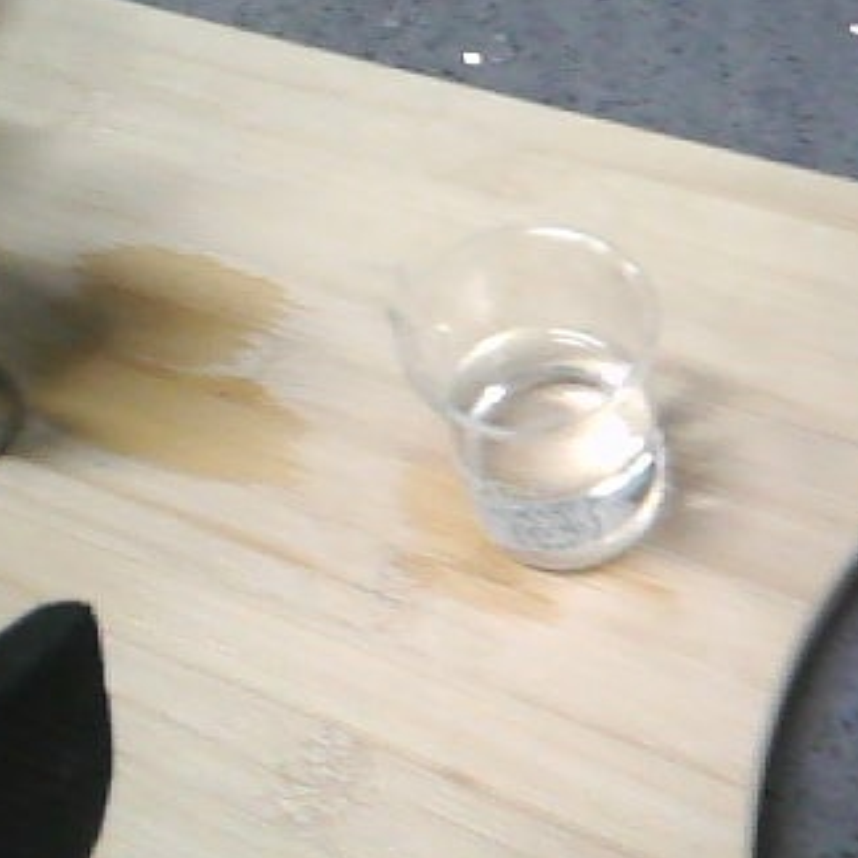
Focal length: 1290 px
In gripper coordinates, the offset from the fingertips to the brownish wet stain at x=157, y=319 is 11.3 cm left, 4.2 cm down and 21.3 cm forward.
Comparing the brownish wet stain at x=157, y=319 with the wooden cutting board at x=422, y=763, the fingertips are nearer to the wooden cutting board.
